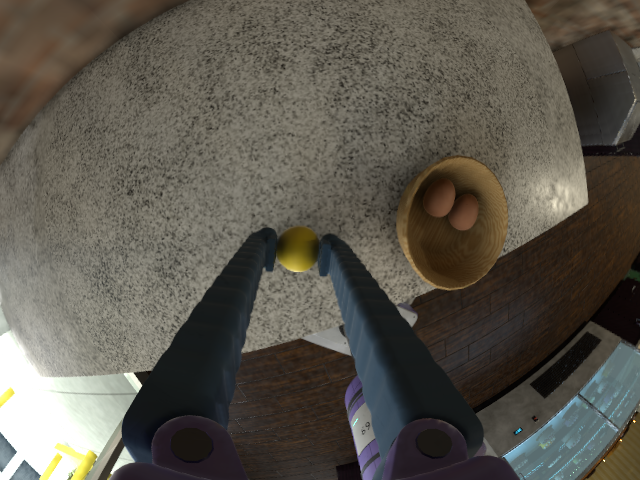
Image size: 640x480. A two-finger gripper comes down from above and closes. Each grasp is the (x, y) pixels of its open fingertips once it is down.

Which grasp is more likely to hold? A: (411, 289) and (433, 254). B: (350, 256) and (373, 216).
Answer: A

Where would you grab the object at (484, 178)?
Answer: [[447, 151], [467, 207]]

